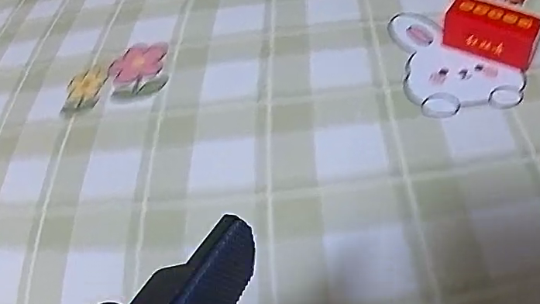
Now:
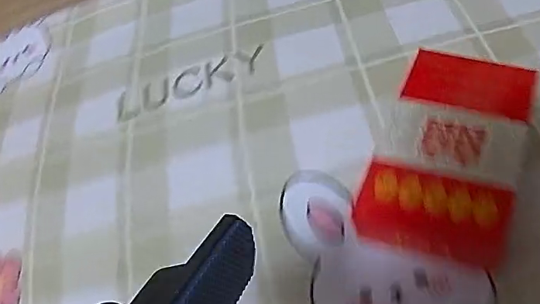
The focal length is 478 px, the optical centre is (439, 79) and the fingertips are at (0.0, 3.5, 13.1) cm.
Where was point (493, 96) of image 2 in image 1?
out of view
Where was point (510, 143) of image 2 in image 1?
out of view
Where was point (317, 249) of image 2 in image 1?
[413, 47]
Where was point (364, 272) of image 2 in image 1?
[443, 61]
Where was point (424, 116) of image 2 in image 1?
out of view
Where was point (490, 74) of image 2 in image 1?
out of view
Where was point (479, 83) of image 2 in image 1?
out of view
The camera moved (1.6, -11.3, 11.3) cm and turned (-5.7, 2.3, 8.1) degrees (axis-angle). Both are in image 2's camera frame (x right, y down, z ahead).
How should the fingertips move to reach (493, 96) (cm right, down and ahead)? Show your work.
Same point in image 1: out of view, so can't triangulate
Estimated depth ≈ 19.9 cm
Right of the camera = (x − centre x) × depth ÷ focal length = (493 − 439) × 19.9 ÷ 478 = 2.2 cm
Down from the camera = (y − centre y) × depth ÷ focal length = (96 − 79) × 19.9 ÷ 478 = 0.7 cm
Offset = (right, down, depth) − fingertips = (2.2, 0.7, 19.9) − (0.0, 3.5, 13.1) = (2.2, -2.8, 6.8) cm
Between the fingers? no
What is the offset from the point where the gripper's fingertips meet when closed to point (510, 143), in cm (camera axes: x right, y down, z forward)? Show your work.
Same point in image 1: out of view, so can't triangulate
Estimated depth ≈ 18.4 cm
Right of the camera = (x − centre x) × depth ÷ focal length = (510 − 439) × 18.4 ÷ 478 = 2.7 cm
Down from the camera = (y − centre y) × depth ÷ focal length = (143 − 79) × 18.4 ÷ 478 = 2.5 cm
Offset = (right, down, depth) − fingertips = (2.7, 2.5, 18.4) − (0.0, 3.5, 13.1) = (2.7, -1.0, 5.3) cm
Between the fingers? no
